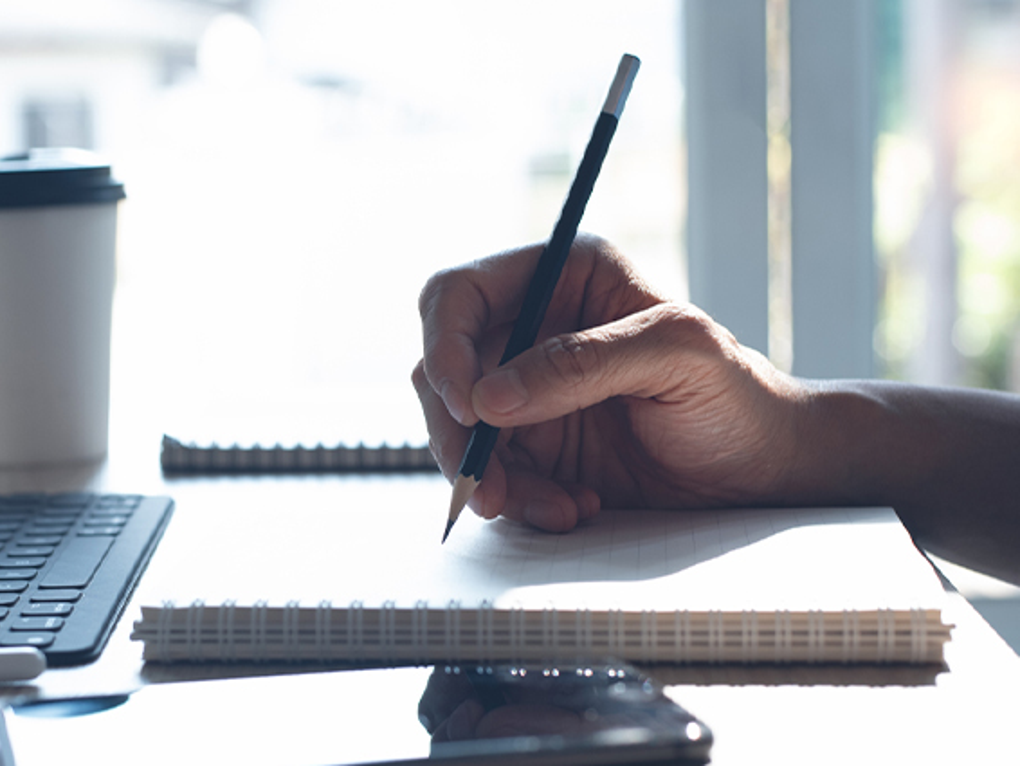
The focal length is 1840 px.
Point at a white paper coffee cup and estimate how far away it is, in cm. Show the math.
Pixel: (35, 301)
Endpoints: (31, 154), (42, 464)
Size in pixels = sqrt((42 - 31)**2 + (464 - 154)**2) = 310 px
Actual size ~ 11.6 cm
Distance = focal length * actual size / size in pixels = 1840 * 11.6 / 310 = 68.9 cm
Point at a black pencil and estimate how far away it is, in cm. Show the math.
Pixel: (545, 278)
Endpoints: (440, 541), (631, 58)
Size in pixels = sqrt((631 - 440)**2 + (541 - 58)**2) = 519 px
Actual size ~ 15.7 cm
Distance = focal length * actual size / size in pixels = 1840 * 15.7 / 519 = 55.7 cm
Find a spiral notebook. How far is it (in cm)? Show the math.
Pixel: (573, 595)
Endpoints: (141, 610), (941, 588)
Size in pixels = sqrt((941 - 141)**2 + (610 - 588)**2) = 800 px
Actual size ~ 20.3 cm
Distance = focal length * actual size / size in pixels = 1840 * 20.3 / 800 = 46.7 cm
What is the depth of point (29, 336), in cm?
69.1
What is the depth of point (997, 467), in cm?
60.1
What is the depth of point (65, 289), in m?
0.689
